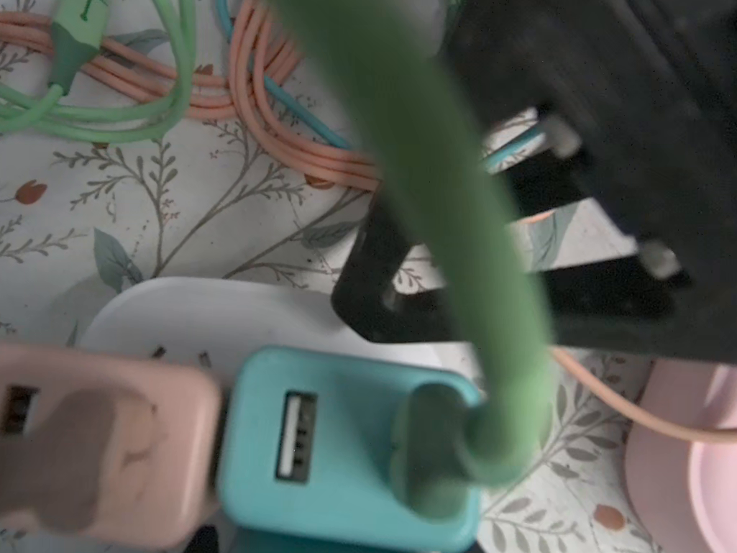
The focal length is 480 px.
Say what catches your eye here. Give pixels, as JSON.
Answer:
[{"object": "white socket", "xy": [177, 308]}, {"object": "green cable", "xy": [423, 107]}, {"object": "pink plug", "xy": [86, 436]}]

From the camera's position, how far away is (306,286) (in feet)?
0.52

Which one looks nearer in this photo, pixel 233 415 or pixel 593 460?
pixel 233 415

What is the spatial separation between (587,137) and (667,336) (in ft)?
0.12

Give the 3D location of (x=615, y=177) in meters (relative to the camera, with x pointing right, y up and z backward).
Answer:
(0.031, 0.012, -0.065)

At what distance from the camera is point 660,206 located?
0.07 metres

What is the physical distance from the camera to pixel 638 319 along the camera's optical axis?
80 millimetres

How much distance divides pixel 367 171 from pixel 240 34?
68 millimetres

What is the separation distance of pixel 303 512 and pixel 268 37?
15.5 centimetres

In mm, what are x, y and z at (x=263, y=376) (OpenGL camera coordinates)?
(-16, -14, -74)

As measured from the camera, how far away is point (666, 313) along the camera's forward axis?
0.08 meters

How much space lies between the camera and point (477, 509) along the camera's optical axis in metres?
0.07

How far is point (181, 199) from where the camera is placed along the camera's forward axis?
0.16 m

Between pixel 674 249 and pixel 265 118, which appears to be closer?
pixel 674 249

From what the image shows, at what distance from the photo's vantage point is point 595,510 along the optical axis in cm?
15.2

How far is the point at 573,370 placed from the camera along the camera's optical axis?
143 mm

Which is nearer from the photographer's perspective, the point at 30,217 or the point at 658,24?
the point at 658,24
